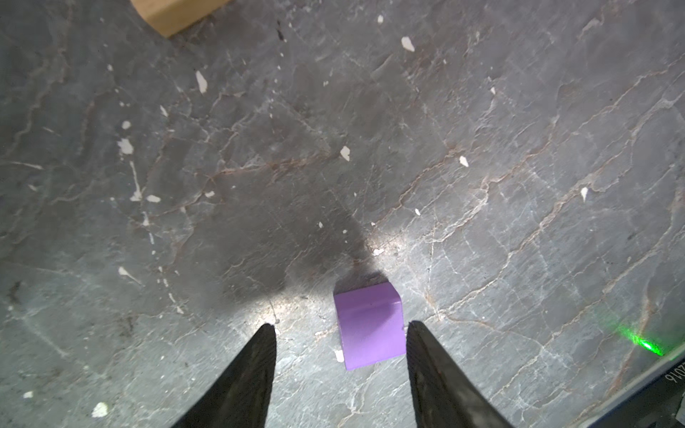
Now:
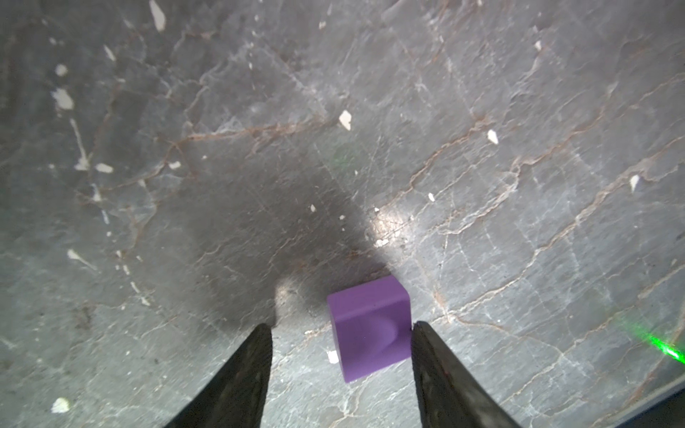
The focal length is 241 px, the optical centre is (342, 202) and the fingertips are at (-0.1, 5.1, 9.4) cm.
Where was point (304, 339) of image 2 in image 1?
[314, 339]
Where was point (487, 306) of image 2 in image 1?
[472, 305]
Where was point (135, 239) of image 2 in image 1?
[174, 256]
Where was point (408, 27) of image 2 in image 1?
[391, 82]
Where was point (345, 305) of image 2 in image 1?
[347, 305]
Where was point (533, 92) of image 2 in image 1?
[493, 126]
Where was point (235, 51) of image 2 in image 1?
[259, 105]
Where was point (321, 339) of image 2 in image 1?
[329, 339]
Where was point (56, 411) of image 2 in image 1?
[95, 415]
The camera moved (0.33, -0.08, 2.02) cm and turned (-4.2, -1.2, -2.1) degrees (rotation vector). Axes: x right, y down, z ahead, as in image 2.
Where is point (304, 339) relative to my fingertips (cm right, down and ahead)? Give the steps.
Match in image 1: (314, 339)
Lens distortion: small
Without the rotation = (314, 339) rotated by (4.2, 1.2, 2.1) degrees = (316, 315)
Shift in y = 315 - 339 = -24 px
Pixels from centre = 315 - 202 = 113 px
Depth = (focal length * move down - pixels from centre * move ahead) / shift = (241 * (-0.08) - 113 * 2.02) / (-24) = (-19.28 - 228.26) / (-24) = -247.54 / (-24) = 10.3 cm
Right of the camera ~ -1.6 cm
Down from the camera ~ 5.5 cm
Offset = (right, down, depth) - fingertips = (-1.6, 5.5, 10.3) - (-0.1, 5.1, 9.4) = (-1.5, 0.4, 0.9) cm
Would the fingertips close on that exact spot? maybe
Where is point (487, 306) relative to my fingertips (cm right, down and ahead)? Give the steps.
Match in image 1: (472, 305)
Lens distortion: small
Without the rotation = (472, 305) rotated by (4.2, 1.2, 2.1) degrees = (471, 290)
Shift in x = 471 - 487 = -16 px
Pixels from centre = 471 - 342 = 129 px
Depth = (focal length * move right - pixels from centre * move ahead) / shift = (241 * 0.33 - 129 * 2.02) / (-16) = (79.53 - 260.58) / (-16) = -181.05 / (-16) = 11.3 cm
Right of the camera ~ 6.8 cm
Down from the camera ~ 4.6 cm
Offset = (right, down, depth) - fingertips = (6.8, 4.6, 11.3) - (-0.1, 5.1, 9.4) = (6.9, -0.5, 1.9) cm
Would the fingertips close on that exact spot? no
